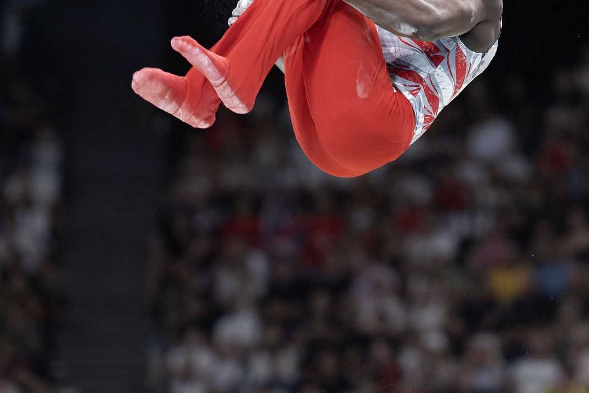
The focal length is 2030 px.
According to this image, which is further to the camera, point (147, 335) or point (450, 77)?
point (147, 335)

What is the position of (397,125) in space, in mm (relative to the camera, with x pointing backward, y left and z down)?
(-7757, -394, -273)

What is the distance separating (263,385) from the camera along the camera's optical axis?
57.9ft

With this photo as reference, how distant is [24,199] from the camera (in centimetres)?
2070

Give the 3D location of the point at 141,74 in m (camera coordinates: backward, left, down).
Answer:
(-7.00, 0.53, -0.42)

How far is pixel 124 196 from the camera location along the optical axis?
22022 mm

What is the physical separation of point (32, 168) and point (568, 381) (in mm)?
6981

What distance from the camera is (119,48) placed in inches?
927

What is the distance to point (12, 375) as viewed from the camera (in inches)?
716

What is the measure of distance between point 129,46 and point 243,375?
6.62 meters

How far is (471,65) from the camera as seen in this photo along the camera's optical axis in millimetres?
8290

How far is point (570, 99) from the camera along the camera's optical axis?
20.0 meters

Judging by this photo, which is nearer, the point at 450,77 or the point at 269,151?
the point at 450,77

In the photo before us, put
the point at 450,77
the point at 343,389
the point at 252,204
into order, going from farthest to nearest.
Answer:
the point at 252,204, the point at 343,389, the point at 450,77

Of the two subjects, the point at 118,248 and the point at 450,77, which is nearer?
the point at 450,77

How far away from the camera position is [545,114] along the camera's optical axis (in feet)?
65.9

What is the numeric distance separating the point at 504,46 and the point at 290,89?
13.1m

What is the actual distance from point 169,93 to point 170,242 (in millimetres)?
13396

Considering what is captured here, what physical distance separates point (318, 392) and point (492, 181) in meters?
3.38

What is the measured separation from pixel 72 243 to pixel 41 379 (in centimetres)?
280

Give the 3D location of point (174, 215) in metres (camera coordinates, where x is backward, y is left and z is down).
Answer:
(-20.71, 1.23, 0.20)

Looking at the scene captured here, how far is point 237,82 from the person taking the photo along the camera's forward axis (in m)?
7.25

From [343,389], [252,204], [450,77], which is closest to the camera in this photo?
[450,77]
